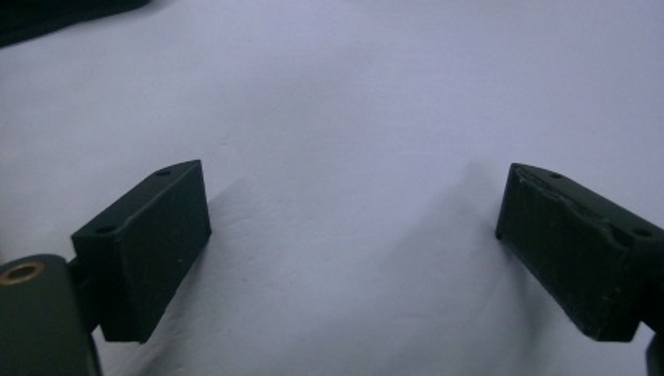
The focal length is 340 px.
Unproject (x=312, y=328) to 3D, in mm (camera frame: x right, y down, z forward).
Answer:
(-5, 37, 90)

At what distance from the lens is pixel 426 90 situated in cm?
12.5

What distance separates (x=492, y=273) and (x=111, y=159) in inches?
4.83

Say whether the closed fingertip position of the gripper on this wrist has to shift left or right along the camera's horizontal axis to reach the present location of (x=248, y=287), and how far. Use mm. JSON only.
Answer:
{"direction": "left", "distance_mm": 28}

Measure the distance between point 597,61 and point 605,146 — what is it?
41 mm

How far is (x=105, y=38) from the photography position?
0.130 metres

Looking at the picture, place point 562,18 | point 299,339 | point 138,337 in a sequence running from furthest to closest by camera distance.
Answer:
point 562,18, point 299,339, point 138,337

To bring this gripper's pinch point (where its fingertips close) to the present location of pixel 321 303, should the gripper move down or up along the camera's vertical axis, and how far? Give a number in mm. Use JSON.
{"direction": "down", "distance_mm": 36}

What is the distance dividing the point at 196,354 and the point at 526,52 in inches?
6.15

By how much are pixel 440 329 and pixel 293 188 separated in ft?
0.191

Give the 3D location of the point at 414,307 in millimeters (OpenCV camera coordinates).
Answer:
(22, 33, 93)

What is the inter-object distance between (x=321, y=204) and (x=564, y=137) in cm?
8.9

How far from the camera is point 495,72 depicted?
130 millimetres

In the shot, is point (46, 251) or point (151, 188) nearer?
point (151, 188)

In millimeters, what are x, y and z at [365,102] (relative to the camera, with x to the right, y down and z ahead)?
(12, -31, 122)

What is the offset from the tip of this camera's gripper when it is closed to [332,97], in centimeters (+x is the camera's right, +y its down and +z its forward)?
(-0.4, -2.8, 1.4)

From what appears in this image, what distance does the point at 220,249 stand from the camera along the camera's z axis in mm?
98

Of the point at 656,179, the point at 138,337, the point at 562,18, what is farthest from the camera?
the point at 562,18

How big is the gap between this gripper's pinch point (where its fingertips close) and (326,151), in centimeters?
1.1

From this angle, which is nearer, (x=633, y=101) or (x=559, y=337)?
(x=559, y=337)

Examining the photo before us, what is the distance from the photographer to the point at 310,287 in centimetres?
9.4

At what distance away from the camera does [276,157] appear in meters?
0.111

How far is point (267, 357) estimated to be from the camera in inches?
3.41

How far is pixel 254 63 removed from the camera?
0.418ft

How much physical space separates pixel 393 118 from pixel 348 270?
56mm

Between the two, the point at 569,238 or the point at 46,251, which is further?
the point at 46,251

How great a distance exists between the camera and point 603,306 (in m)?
0.060
